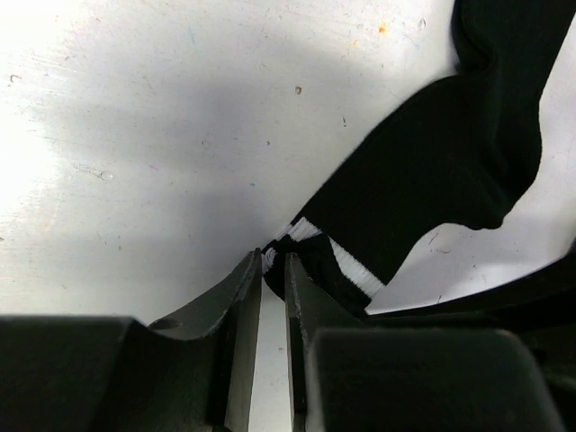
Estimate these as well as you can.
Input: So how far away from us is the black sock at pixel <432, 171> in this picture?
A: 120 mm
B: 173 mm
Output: B
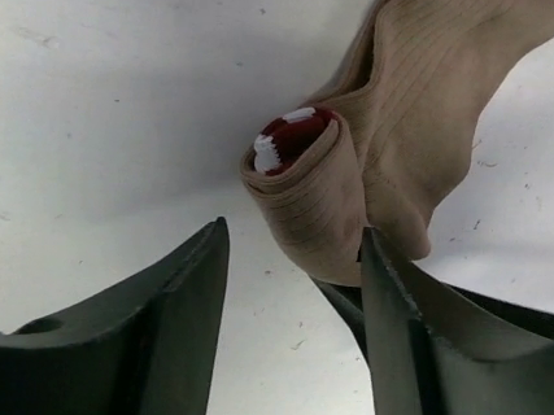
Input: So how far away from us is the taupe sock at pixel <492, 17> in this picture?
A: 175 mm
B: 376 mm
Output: A
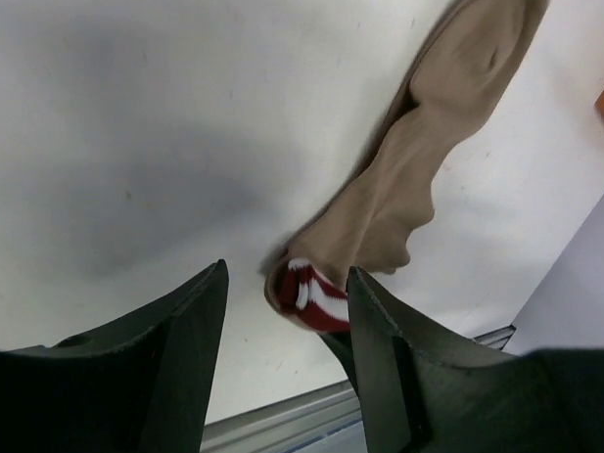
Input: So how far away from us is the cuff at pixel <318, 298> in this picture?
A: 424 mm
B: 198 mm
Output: B
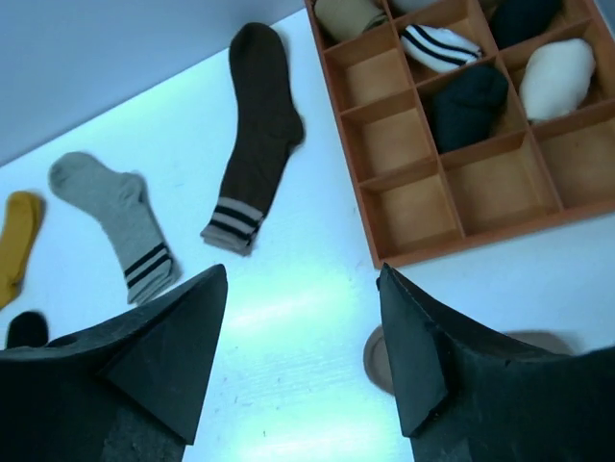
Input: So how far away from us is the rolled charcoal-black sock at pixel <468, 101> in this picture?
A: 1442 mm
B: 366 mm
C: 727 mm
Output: B
